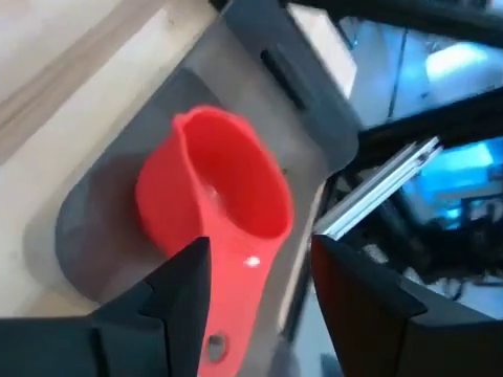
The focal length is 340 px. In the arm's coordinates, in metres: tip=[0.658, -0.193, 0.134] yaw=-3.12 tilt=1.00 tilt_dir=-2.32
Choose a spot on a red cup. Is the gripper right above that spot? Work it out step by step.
Red cup: at (203, 165)
Spot straight below the gripper: (94, 270)
Gap right in the image ≈ 0.050 m
Gap up in the image ≈ 0.067 m
Image right, in the arm's axes = (cos(yaw), sin(yaw)) = (cos(-3.12), sin(-3.12)) = (-1.000, -0.022)
Image up, in the arm's axes = (-sin(yaw), cos(yaw)) = (0.022, -1.000)
Move = gap right × image right + gap up × image up = 0.050 × (-1.000, -0.022) + 0.067 × (0.022, -1.000) = (-0.049, -0.068) m
Target = tip + move = (0.658, -0.193) + (-0.049, -0.068) = (0.609, -0.261) m
Distance to move = √((-0.049)² + (-0.068)²) = 0.084 m
Lined up (within 0.02 m)? 0.084 ≥ 0.02, so no
